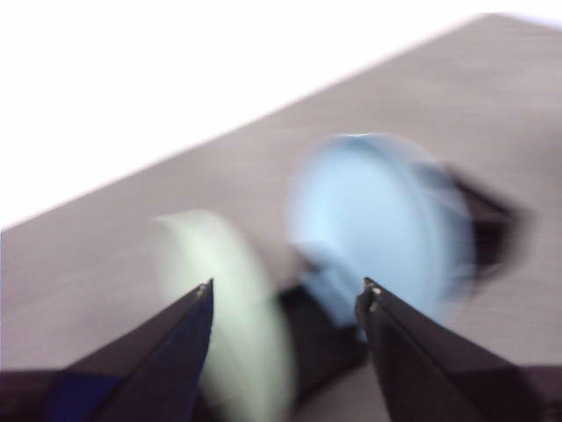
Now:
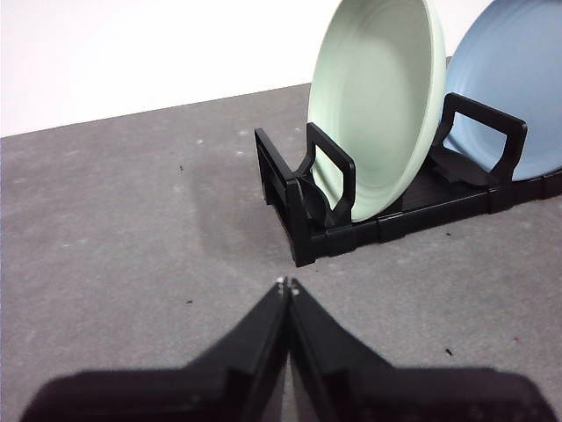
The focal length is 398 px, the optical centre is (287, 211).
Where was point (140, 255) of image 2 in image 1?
out of view
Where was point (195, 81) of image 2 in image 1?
[47, 181]
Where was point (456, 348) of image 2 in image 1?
out of view
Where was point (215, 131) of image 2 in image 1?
[81, 257]
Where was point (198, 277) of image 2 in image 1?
out of view
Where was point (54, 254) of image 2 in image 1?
out of view
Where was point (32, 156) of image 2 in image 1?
out of view
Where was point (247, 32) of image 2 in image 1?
[91, 122]
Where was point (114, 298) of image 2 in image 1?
out of view
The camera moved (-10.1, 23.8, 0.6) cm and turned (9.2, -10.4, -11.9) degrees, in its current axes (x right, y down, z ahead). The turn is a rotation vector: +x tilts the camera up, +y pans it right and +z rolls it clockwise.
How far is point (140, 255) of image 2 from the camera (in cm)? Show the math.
Match in image 1: out of view, so can't triangulate
Depth by eye ≈ 36.7 cm
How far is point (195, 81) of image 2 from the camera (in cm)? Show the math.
Match in image 1: (47, 181)
Lens distortion: small
Without the rotation = (47, 181) rotated by (-9.2, 10.4, 11.9) degrees = (141, 207)
Shift in y = 207 − 81 = 126 px
Pixels from centre = 207 − 211 = -4 px
Depth = (focal length × move down − pixels from centre × move ahead) / shift = (398 × 23.8 − (-4) × 0.6) / 126 = (9472.4 − (-2.4)) / 126 = 9474.8 / 126 = 75.2 cm
